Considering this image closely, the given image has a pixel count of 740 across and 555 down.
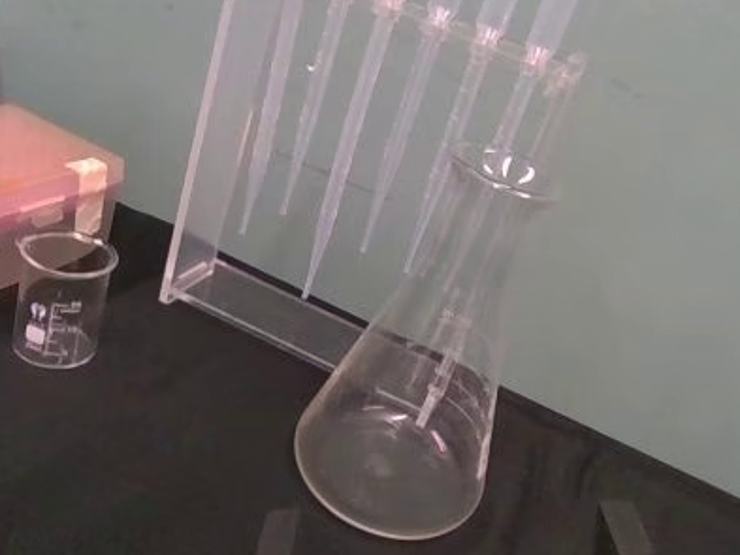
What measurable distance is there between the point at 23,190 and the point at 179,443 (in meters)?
0.140

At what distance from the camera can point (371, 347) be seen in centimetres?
29.4

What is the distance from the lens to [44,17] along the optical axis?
76.4 centimetres

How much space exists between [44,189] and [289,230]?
338 mm

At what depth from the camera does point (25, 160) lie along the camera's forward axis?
369mm

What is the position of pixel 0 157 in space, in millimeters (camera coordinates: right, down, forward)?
(-177, -58, 363)

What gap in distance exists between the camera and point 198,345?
1.211ft

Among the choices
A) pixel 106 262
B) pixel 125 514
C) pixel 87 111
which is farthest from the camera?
pixel 87 111

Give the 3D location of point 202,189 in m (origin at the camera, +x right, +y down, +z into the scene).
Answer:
(-0.084, -0.044, 0.376)

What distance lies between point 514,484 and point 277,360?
0.130 m

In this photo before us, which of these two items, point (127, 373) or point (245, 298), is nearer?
point (127, 373)

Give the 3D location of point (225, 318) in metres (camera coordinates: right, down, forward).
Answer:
(-0.075, 0.022, 0.391)

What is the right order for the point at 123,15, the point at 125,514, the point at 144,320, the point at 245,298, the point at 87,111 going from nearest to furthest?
the point at 125,514
the point at 144,320
the point at 245,298
the point at 123,15
the point at 87,111

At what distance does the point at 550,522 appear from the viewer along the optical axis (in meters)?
0.336

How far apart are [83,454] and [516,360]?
18.27 inches

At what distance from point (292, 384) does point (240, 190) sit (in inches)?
5.06

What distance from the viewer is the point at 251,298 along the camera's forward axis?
410mm

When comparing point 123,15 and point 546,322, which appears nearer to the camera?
point 546,322

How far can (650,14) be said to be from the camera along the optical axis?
55.3 centimetres

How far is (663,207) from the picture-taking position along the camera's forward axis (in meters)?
0.593

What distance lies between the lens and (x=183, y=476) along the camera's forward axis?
11.70 inches

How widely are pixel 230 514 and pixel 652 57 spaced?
467 mm

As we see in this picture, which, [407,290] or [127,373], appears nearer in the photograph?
[407,290]
